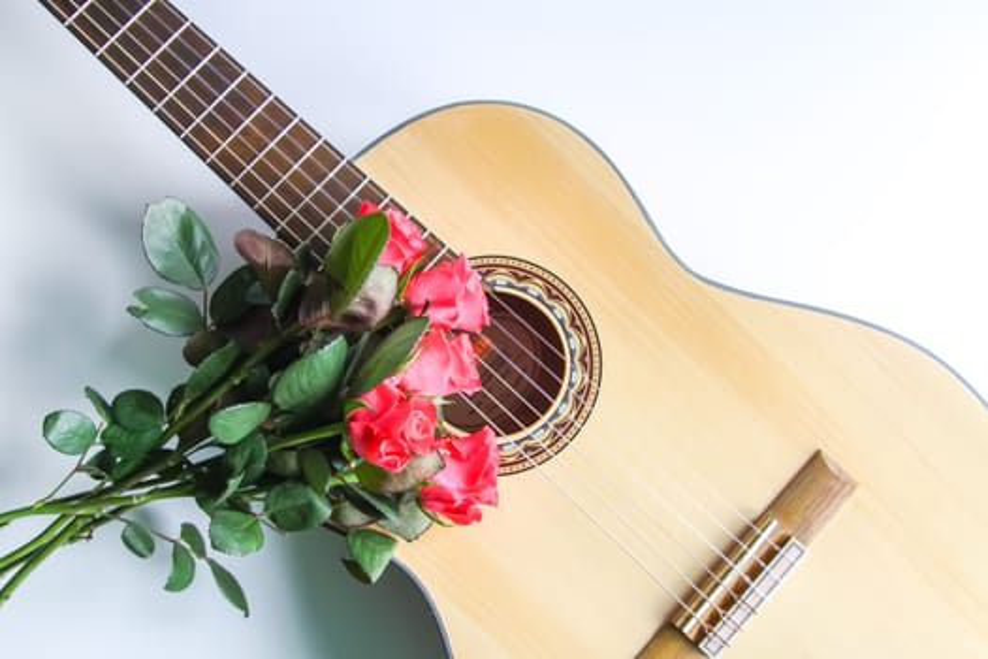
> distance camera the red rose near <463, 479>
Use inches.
~26.5 in.
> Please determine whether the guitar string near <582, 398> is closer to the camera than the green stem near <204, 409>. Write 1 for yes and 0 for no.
0
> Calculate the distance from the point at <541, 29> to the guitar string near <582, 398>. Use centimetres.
~29.7 cm.
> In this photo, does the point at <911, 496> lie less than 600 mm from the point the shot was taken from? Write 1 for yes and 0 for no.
0
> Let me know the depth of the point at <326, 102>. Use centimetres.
~94.9 cm.
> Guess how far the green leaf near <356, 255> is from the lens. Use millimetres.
~657 mm.
